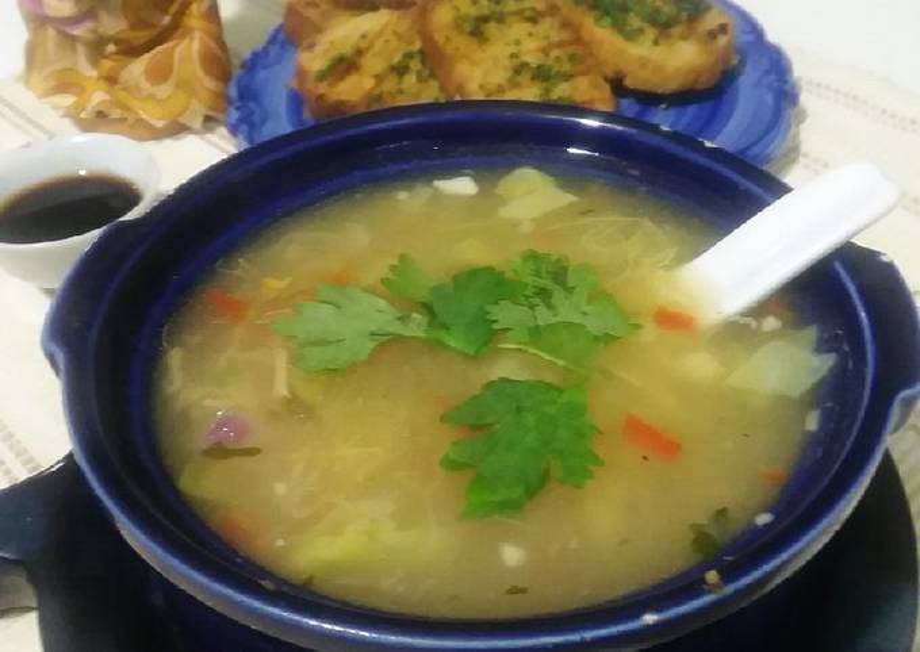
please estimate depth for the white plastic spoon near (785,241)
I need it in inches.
16.0 in.

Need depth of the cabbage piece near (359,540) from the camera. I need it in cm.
37.0 cm.

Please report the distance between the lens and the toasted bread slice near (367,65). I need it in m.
0.622 m.

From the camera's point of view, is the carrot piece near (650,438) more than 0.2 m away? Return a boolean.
True

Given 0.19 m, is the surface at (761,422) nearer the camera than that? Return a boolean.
False

